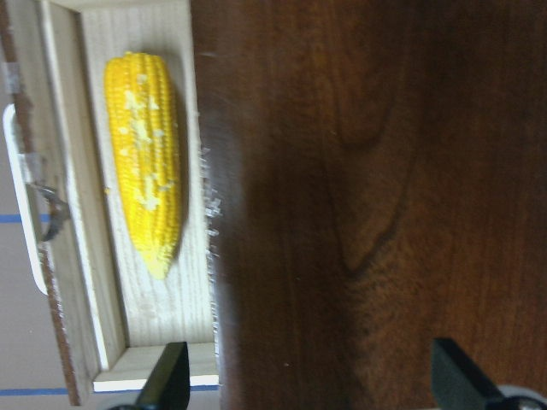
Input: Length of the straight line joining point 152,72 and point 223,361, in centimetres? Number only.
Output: 22.0
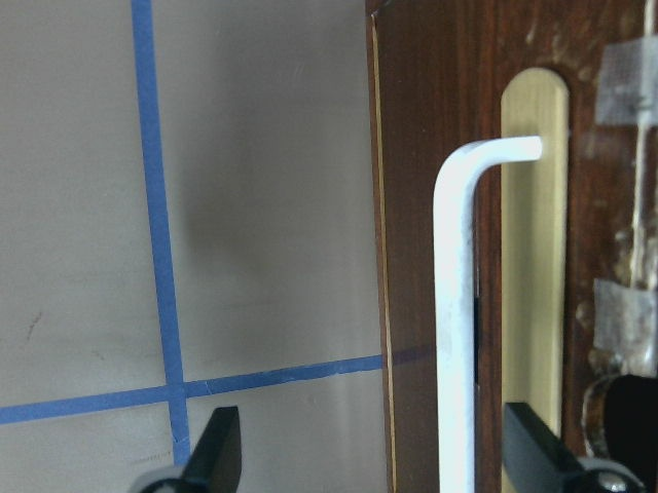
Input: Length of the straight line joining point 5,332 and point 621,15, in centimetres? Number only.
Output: 30.4
